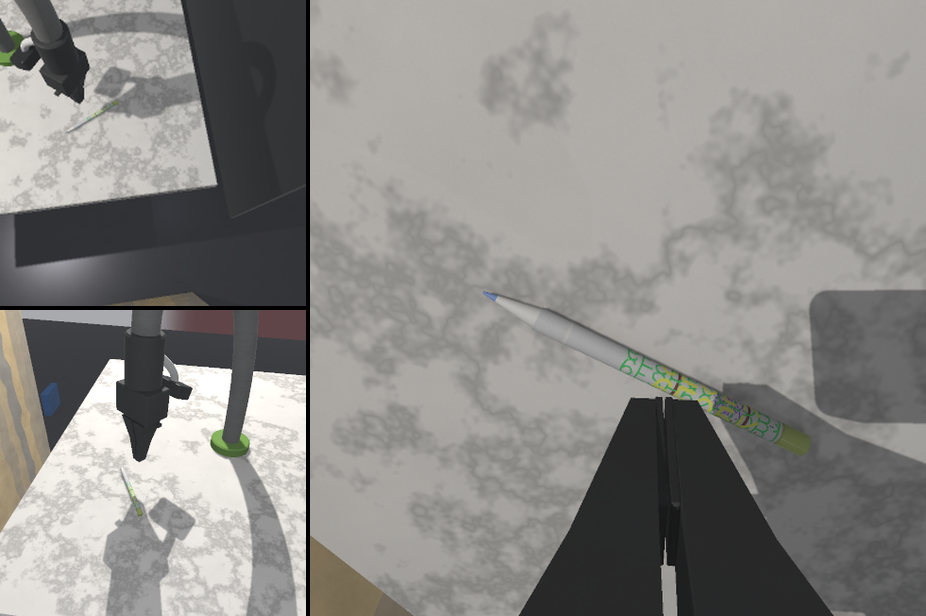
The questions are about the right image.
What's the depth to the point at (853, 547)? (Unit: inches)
Roughly 8.8 inches.
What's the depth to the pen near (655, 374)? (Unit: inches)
Roughly 7.3 inches.
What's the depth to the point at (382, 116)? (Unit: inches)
Roughly 6.5 inches.
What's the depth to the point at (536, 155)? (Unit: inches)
Roughly 6.5 inches.
